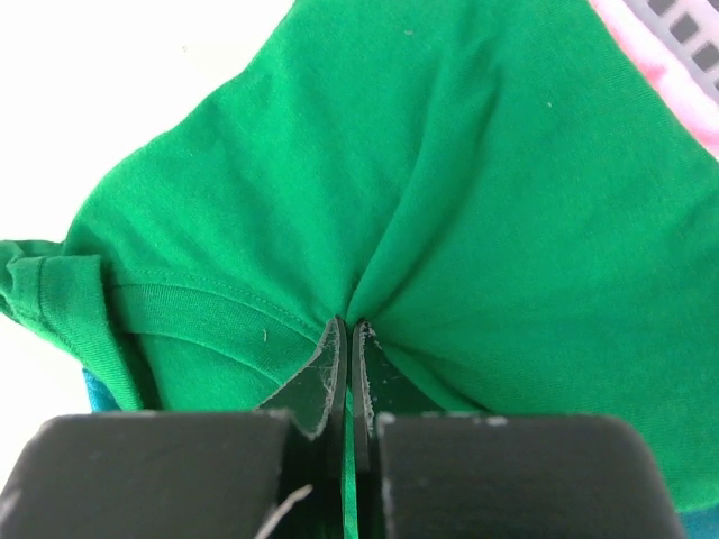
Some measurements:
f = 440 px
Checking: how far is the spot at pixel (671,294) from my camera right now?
About 128 mm.

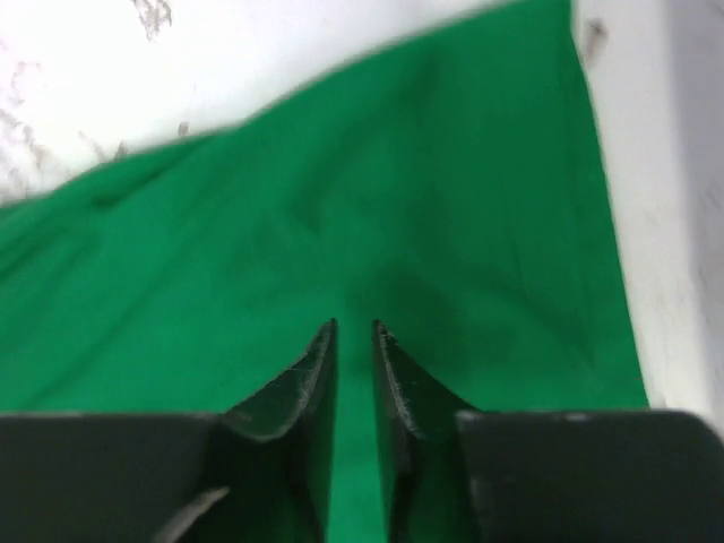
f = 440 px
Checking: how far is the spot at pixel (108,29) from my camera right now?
About 168 mm.

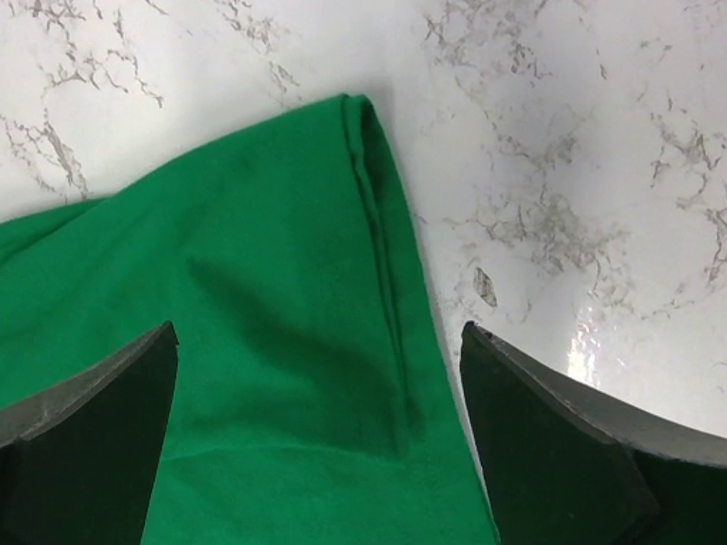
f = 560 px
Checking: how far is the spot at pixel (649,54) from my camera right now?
About 168 mm.

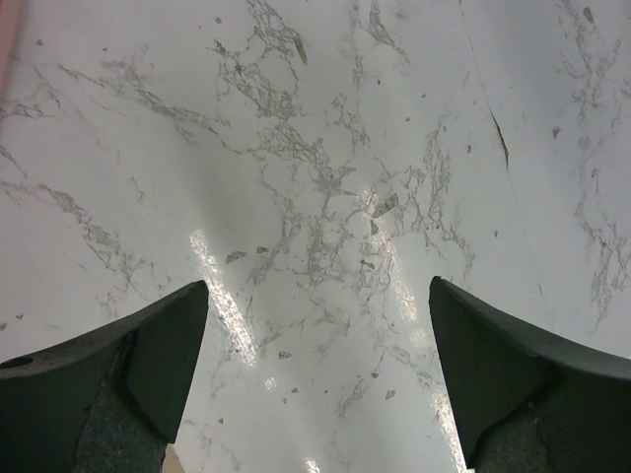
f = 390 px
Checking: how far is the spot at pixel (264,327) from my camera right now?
About 311 mm.

